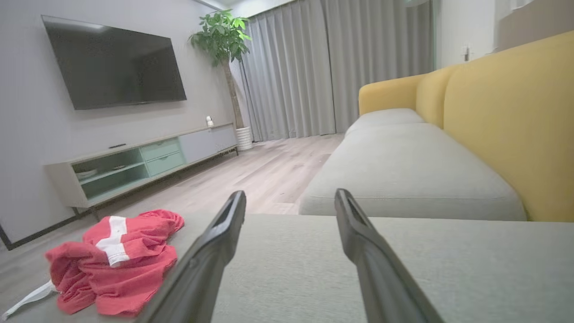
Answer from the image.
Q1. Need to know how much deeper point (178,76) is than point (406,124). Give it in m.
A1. 1.304 m

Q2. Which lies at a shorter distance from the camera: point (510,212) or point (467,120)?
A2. point (510,212)

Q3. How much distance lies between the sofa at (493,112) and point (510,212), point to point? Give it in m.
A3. 0.390 m

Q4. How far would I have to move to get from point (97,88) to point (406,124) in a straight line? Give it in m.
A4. 2.550 m

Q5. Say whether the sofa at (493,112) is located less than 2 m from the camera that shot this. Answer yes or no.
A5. yes

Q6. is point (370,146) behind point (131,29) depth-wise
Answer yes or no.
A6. no

